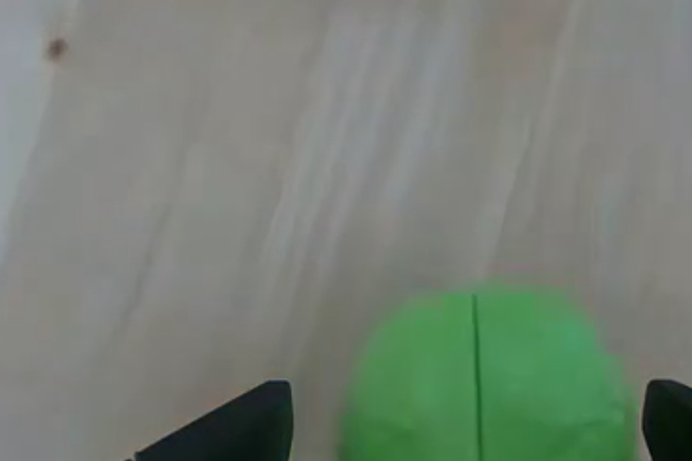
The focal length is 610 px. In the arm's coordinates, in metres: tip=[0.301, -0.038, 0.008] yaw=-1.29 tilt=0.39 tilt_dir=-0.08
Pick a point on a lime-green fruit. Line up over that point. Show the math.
Lime-green fruit: at (486, 445)
Going straight down, the gripper lands at: (474, 412)
Offset right in the picture: about -0.002 m
Offset up in the picture: about -0.001 m
Picture right, in the arm's axes = (cos(yaw), sin(yaw)) = (cos(-1.29), sin(-1.29)) = (0.277, -0.961)
Picture up, in the arm's axes = (-sin(yaw), cos(yaw)) = (0.961, 0.277)
Move = offset right * picture right + offset up * picture up = -0.002 * (0.277, -0.961) + (-0.001) * (0.961, 0.277) = (-0.002, 0.002) m
New position = tip + move = (0.301, -0.038) + (-0.002, 0.002) = (0.299, -0.036) m
Length of the move = sqrt((-0.002)^2 + 0.002^2) = 0.003 m
Lined up to begin with (within 0.02 m)? 0.003 < 0.02, so yes
